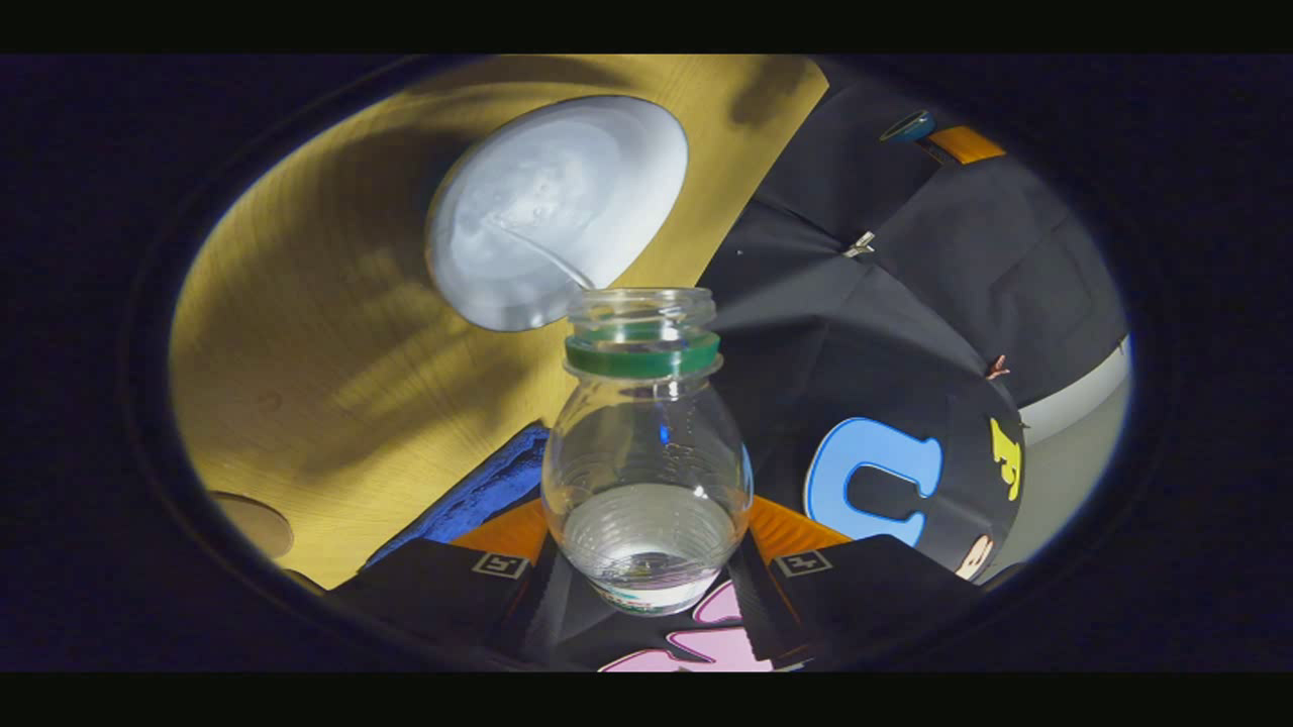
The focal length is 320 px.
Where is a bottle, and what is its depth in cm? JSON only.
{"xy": [649, 488], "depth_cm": 7.9}
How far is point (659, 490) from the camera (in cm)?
7.9
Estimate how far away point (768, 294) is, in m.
0.486
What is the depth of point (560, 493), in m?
0.085
